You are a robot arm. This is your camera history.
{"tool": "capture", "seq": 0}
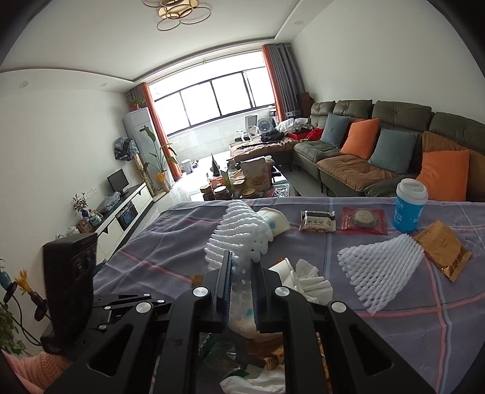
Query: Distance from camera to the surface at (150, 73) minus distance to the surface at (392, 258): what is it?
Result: ~2.259m
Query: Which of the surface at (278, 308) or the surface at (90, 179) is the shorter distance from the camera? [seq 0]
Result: The surface at (278, 308)
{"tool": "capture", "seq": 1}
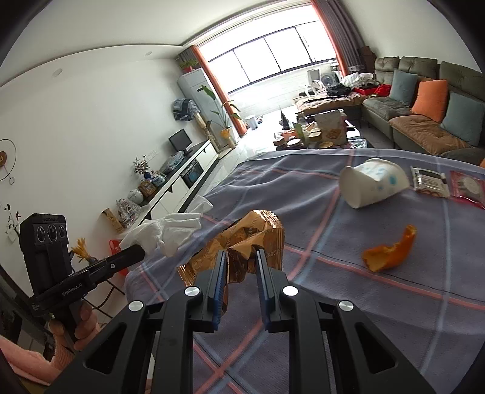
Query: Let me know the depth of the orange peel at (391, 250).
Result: ~0.126m
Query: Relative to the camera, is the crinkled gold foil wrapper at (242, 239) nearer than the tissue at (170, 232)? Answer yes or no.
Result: Yes
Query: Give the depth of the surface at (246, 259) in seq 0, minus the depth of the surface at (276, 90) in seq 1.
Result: -3.591m
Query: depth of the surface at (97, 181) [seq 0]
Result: ~1.936m
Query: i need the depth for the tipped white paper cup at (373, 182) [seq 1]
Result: ~0.164m
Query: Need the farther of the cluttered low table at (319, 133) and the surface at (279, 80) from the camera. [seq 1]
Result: The surface at (279, 80)
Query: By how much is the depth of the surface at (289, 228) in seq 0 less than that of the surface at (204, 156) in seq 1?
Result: 2.278m
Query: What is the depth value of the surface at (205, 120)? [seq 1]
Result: ~2.911m
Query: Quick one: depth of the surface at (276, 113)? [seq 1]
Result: ~3.745m
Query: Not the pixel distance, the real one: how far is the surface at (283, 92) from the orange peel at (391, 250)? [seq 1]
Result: ~4.589m
